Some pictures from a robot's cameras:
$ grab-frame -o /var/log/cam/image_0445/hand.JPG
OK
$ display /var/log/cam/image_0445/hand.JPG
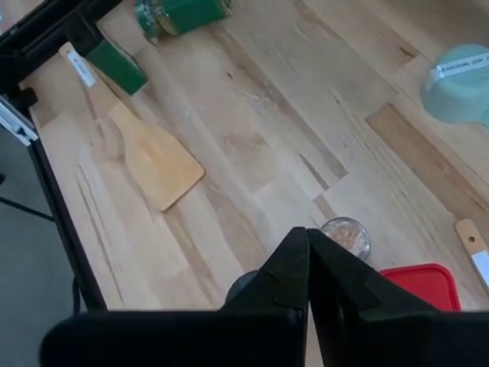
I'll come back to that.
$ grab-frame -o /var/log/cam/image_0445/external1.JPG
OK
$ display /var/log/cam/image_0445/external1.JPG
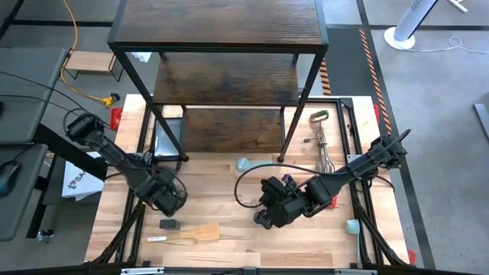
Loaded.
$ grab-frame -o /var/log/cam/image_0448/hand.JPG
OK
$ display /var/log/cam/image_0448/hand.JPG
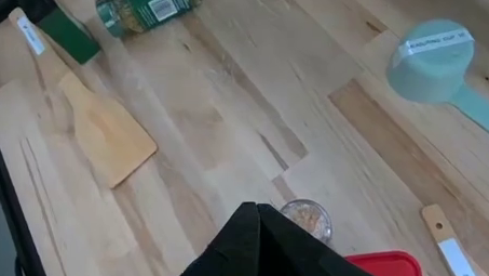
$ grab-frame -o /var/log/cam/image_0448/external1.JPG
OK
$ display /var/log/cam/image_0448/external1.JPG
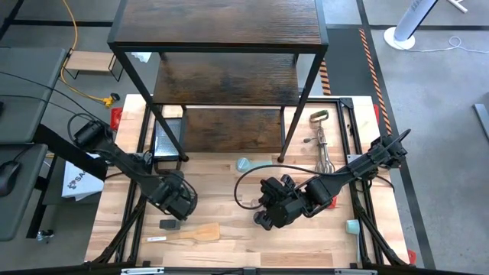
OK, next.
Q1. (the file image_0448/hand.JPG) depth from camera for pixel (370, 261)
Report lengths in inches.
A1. 7.9

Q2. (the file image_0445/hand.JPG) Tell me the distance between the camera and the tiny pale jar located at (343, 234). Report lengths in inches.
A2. 9.1

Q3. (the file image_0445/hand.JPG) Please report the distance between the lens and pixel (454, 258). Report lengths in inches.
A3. 9.9

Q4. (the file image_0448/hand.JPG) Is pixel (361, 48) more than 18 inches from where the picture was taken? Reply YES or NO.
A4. NO

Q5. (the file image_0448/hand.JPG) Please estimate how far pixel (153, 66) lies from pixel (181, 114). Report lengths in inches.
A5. 2.8

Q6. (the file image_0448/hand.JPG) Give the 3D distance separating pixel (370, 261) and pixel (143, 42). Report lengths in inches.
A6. 12.8

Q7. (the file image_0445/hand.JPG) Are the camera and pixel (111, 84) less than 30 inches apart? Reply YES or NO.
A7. YES

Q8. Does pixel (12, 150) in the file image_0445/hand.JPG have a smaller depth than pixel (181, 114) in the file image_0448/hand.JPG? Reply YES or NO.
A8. NO

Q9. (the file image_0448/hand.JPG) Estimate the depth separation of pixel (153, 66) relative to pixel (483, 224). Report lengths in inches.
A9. 4.5

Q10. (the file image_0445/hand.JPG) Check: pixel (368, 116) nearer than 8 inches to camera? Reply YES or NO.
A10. NO

